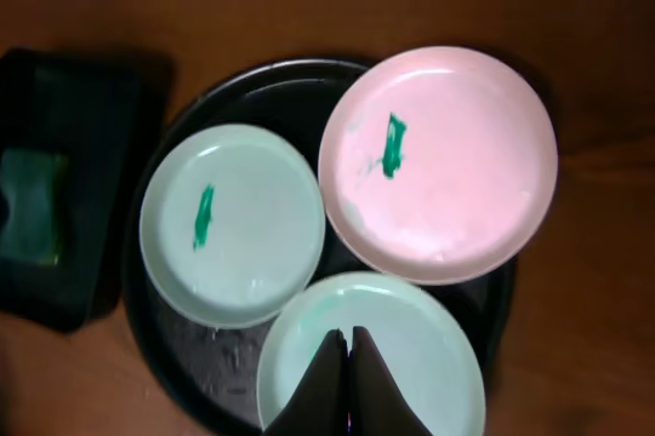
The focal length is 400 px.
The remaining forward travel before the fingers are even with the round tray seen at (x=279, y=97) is 31.1 centimeters.
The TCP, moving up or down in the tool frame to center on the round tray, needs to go 1.9 centimeters up.
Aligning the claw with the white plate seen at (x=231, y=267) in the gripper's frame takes 10.4 centimeters left and 12.6 centimeters down.
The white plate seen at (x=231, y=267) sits 29.4 centimeters from the gripper's fingertips.
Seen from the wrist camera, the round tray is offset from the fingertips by 5.9 centimeters left.
